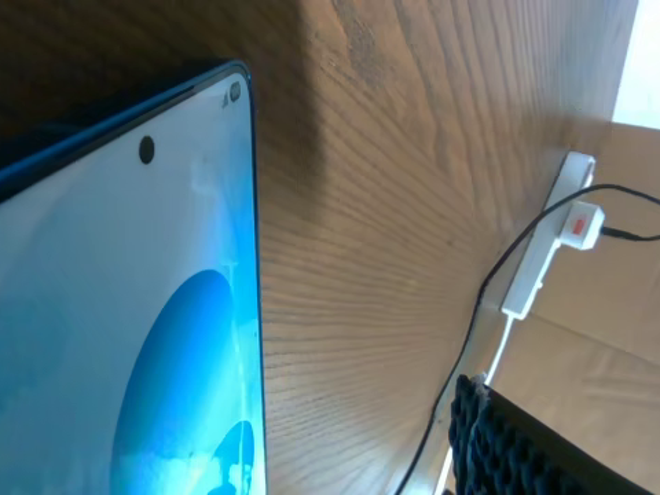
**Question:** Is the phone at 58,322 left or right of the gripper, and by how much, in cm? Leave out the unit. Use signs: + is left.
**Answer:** 3.1

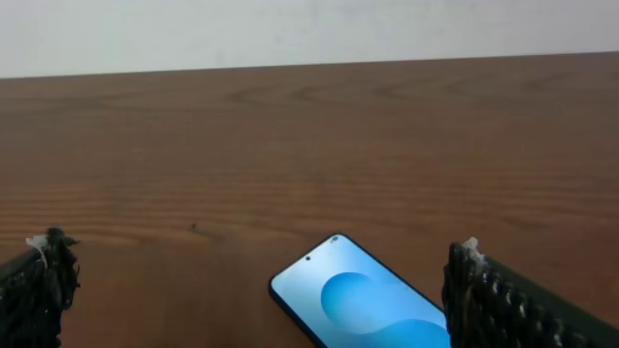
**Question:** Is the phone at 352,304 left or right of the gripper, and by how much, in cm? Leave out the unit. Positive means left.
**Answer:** -5.9

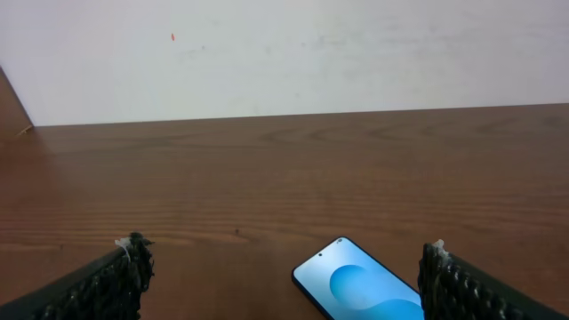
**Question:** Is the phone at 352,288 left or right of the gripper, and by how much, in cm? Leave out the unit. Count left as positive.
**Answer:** -5.9

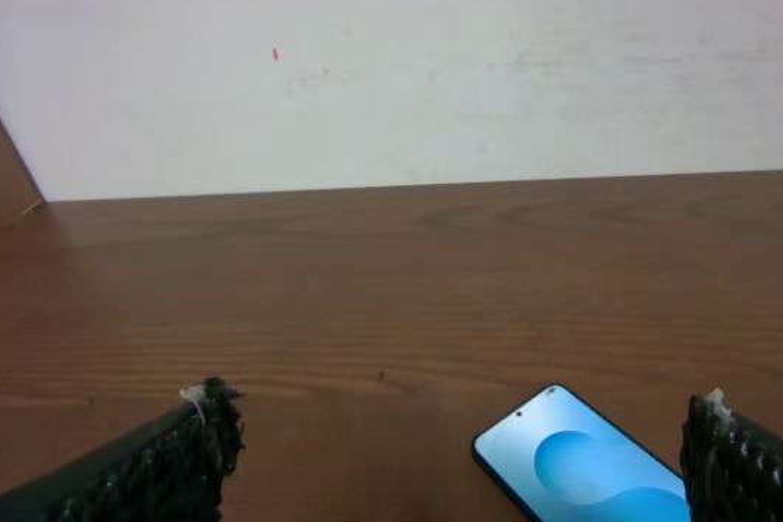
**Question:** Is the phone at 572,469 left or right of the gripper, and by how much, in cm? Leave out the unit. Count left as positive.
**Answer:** -5.9

